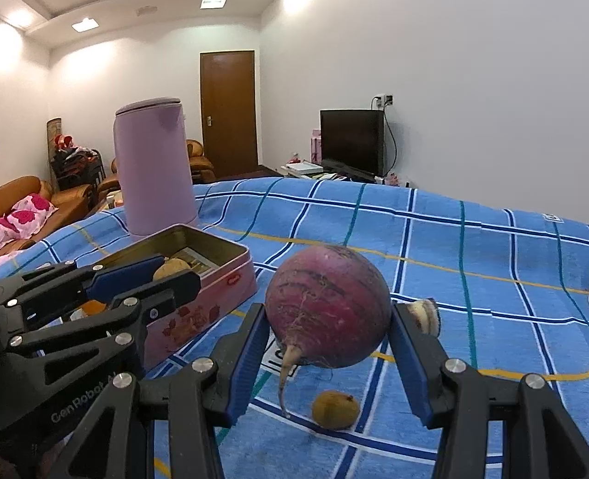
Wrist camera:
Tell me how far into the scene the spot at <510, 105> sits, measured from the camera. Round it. about 92 cm
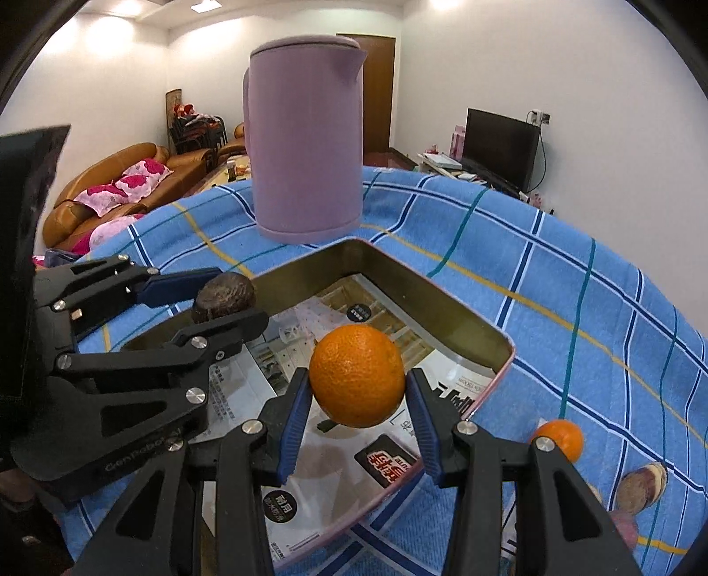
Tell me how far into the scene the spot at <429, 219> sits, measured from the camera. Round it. about 30 cm
